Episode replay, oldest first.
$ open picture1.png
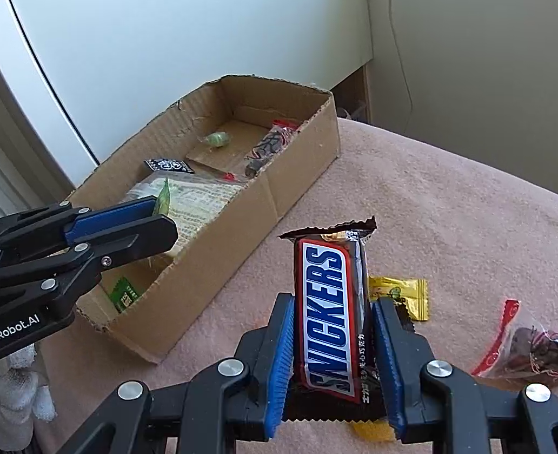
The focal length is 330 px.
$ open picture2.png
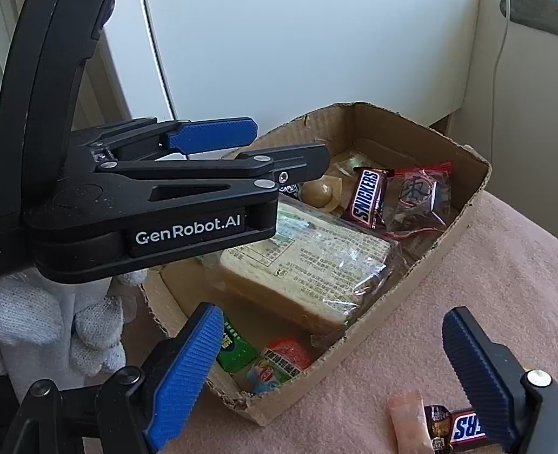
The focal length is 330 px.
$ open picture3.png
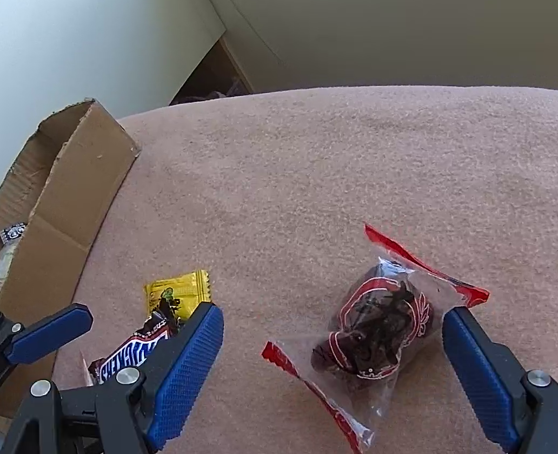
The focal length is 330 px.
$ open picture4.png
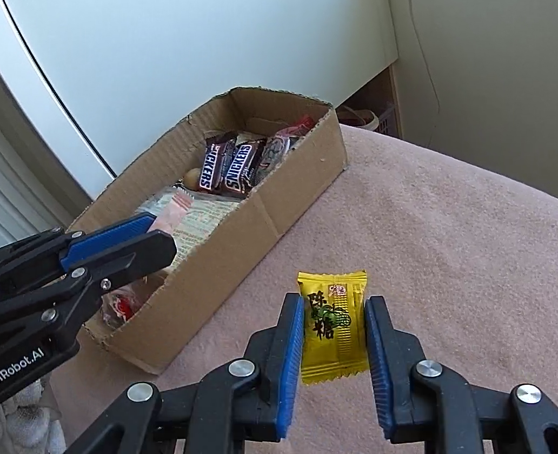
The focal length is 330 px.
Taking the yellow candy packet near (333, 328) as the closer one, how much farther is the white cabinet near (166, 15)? From the viewpoint, the white cabinet near (166, 15) is farther than the yellow candy packet near (333, 328) by approximately 21.8 centimeters.
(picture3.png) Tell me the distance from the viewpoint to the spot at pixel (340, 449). The depth of the spot at pixel (340, 449) is 10.8 centimeters.
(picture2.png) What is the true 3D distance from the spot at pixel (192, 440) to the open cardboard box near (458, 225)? The estimated distance from the open cardboard box near (458, 225) to the spot at pixel (192, 440) is 23.0 centimeters.
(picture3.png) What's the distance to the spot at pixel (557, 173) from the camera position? Judging by eye, the spot at pixel (557, 173) is 11.4 centimeters from the camera.
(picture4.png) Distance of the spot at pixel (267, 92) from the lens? The scene depth at the spot at pixel (267, 92) is 31.7 centimeters.
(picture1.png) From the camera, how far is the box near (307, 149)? Along the camera's viewing axis, the box near (307, 149) is 25.7 centimeters out.
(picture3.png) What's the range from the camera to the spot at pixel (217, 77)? The spot at pixel (217, 77) sits 73.7 centimeters from the camera.
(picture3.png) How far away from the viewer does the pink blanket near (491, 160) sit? The distance between the lens and the pink blanket near (491, 160) is 13.4 centimeters.
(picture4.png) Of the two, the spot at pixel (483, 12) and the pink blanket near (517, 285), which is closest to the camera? Of the spot at pixel (483, 12) and the pink blanket near (517, 285), nearest the camera position is the pink blanket near (517, 285).
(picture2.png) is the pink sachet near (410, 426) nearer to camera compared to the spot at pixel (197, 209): no
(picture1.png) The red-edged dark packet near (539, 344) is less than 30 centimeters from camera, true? yes
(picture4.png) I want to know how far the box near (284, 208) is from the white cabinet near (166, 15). distance from the box near (284, 208) to the white cabinet near (166, 15) is roughly 29.8 centimeters
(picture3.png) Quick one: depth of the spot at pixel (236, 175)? Looking through the camera, the spot at pixel (236, 175) is about 19.9 centimeters away.
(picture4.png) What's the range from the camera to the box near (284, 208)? The box near (284, 208) sits 25.3 centimeters from the camera.
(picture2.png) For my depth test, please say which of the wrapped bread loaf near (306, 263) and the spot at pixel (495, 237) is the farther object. Between the wrapped bread loaf near (306, 263) and the spot at pixel (495, 237), the greater distance from the camera belongs to the spot at pixel (495, 237).
